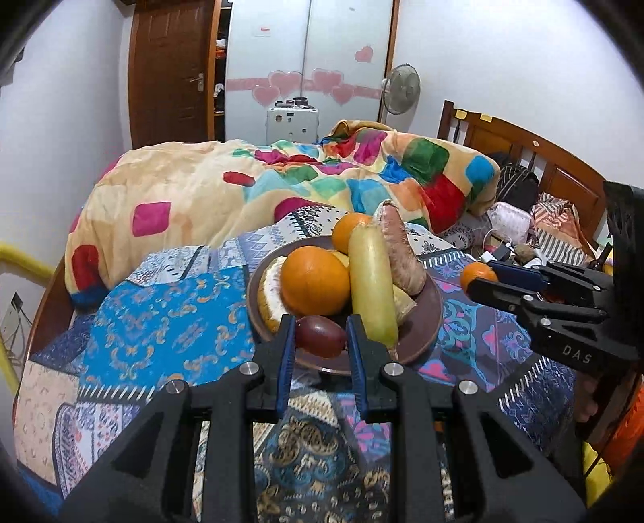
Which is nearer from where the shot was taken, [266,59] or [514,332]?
[514,332]

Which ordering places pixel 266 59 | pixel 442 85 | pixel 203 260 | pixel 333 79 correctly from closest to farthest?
1. pixel 203 260
2. pixel 442 85
3. pixel 266 59
4. pixel 333 79

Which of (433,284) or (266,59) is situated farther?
(266,59)

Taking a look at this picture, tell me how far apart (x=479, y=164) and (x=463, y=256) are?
40.7cm

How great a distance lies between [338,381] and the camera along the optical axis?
0.18 metres

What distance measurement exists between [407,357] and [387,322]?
4.0 centimetres

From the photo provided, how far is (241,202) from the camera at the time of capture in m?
0.48

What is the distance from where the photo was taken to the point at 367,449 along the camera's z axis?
133mm

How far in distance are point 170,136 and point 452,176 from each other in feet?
8.07

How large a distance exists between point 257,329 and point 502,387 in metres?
0.23

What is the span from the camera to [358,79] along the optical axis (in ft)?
5.54

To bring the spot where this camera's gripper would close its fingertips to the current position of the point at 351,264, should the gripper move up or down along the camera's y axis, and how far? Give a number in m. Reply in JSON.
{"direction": "up", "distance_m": 0.030}

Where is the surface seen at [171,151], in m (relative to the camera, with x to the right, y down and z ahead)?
(-0.468, -0.333, 0.610)

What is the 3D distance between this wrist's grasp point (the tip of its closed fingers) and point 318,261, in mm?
71

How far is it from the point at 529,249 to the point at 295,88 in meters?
1.88

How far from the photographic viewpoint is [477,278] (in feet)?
0.49

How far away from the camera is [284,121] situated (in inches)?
57.29

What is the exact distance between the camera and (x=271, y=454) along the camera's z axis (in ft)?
0.42

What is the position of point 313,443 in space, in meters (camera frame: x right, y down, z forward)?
(-0.006, 0.127, 0.137)

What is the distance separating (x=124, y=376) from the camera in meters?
0.15

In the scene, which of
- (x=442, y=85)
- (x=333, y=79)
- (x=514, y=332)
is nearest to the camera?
(x=514, y=332)

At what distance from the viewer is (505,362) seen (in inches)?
7.36

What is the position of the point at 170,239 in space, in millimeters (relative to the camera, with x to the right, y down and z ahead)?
(-282, -36, 398)

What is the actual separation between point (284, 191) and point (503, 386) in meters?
0.46

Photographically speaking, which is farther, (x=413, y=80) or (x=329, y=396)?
(x=413, y=80)

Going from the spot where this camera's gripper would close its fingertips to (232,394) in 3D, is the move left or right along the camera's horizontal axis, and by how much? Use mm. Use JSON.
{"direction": "left", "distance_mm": 26}

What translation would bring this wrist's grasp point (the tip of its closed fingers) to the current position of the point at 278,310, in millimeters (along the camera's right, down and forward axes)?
(-35, 6, 65)
